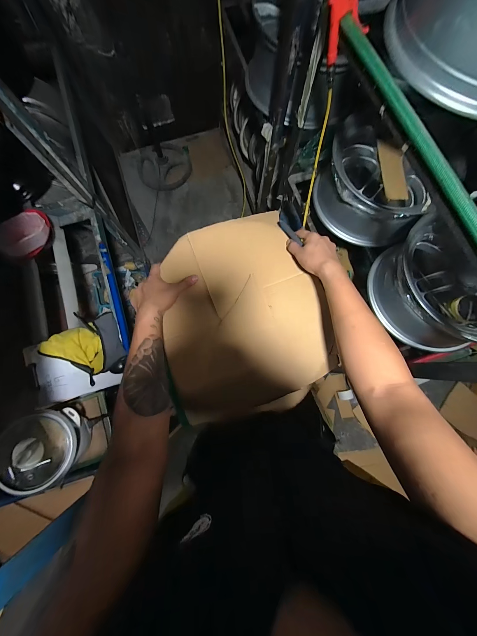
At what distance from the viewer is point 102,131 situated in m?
1.728

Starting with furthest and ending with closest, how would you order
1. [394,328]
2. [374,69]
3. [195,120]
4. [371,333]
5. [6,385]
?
[195,120] > [6,385] > [394,328] > [374,69] > [371,333]

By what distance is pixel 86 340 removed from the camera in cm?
79.4

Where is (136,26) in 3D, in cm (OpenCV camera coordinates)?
(-61.3, -175.0, 135.8)

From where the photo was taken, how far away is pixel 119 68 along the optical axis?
4.751 ft

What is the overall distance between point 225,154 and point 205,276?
1960 mm

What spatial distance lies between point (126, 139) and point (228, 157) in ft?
2.791

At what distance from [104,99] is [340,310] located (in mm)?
2222

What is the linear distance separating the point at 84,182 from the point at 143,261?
61.7 centimetres

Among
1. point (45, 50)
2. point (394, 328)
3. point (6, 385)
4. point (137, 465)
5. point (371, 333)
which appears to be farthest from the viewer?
point (45, 50)

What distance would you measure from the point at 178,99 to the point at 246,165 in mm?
717

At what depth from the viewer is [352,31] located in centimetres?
50.5

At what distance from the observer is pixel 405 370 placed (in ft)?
1.109

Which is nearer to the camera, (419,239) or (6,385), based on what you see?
(419,239)

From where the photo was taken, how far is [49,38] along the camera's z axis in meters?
1.231

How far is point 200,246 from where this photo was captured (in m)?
0.547

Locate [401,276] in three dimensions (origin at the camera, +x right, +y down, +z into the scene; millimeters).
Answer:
(531, -136, 735)

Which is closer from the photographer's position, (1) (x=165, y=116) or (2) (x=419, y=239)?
(2) (x=419, y=239)

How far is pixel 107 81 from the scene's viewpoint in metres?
1.499

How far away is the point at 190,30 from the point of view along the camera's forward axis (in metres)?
1.515

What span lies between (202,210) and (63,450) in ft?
5.817

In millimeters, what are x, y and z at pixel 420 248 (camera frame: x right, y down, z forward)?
(612, -234, 760)

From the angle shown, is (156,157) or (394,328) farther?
(156,157)
